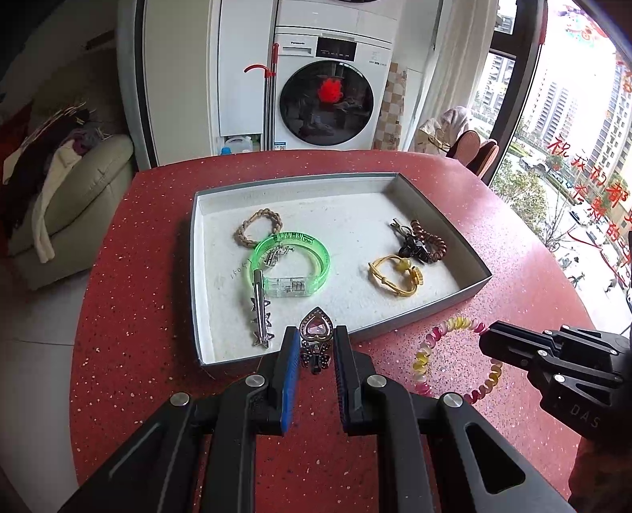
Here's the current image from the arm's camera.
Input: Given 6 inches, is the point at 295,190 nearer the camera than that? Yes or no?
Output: no
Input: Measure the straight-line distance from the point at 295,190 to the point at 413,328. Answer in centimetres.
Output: 21.8 centimetres
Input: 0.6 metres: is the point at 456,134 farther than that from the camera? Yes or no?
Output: yes
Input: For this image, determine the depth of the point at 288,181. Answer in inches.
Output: 11.8 inches
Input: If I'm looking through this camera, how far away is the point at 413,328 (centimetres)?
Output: 21.1 centimetres
